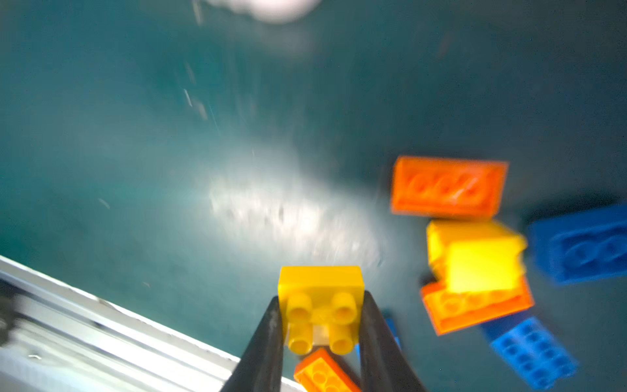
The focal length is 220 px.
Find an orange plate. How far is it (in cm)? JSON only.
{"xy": [438, 187], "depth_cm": 14.9}
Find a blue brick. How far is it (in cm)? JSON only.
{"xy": [527, 347], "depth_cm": 15.5}
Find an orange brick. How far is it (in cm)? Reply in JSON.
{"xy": [318, 373], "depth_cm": 18.2}
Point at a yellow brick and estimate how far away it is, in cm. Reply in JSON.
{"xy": [321, 293], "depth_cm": 8.1}
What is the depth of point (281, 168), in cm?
16.8
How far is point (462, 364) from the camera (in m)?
0.183
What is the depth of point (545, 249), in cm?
14.4
